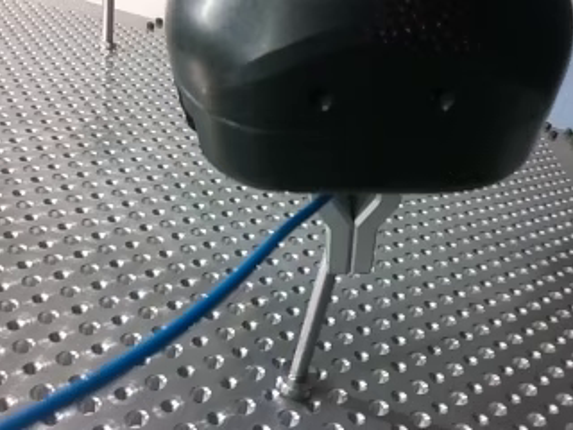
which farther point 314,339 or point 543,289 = point 543,289
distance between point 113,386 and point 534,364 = 22.2 cm
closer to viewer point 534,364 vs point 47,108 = point 534,364
